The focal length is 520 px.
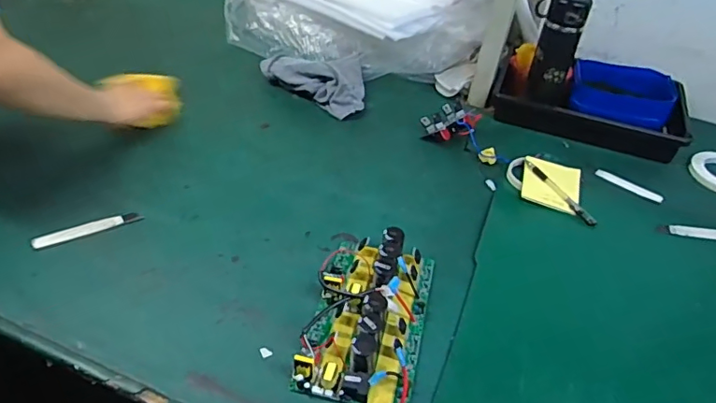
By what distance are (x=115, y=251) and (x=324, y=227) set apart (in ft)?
0.98

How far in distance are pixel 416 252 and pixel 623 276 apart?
312mm

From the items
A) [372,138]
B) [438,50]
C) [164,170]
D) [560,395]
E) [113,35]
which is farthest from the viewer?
[113,35]

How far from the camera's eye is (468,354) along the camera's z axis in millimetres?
651

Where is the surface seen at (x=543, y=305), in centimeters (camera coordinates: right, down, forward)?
(26.3, 14.7, 72.3)

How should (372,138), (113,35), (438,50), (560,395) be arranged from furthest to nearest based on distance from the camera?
(113,35) > (438,50) > (372,138) > (560,395)

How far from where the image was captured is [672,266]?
0.77 metres

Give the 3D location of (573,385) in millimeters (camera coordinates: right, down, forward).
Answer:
(261, 223, 613)

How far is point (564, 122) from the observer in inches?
40.38

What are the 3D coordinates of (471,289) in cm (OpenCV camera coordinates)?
(15.8, 12.3, 71.6)

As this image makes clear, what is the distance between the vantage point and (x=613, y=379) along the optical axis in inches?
24.41

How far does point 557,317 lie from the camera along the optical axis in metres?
0.70

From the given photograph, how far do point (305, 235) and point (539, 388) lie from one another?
1.272 feet

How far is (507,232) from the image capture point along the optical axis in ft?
2.64

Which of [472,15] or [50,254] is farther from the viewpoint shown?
[472,15]

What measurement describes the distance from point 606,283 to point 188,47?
96.7cm

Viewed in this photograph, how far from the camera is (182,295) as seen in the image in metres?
0.70

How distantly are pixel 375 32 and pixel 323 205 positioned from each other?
411 mm

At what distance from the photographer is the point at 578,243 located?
2.648ft

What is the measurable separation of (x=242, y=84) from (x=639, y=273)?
31.60 inches

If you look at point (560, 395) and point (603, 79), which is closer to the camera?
point (560, 395)

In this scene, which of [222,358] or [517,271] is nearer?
[222,358]

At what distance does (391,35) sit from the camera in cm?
103.7
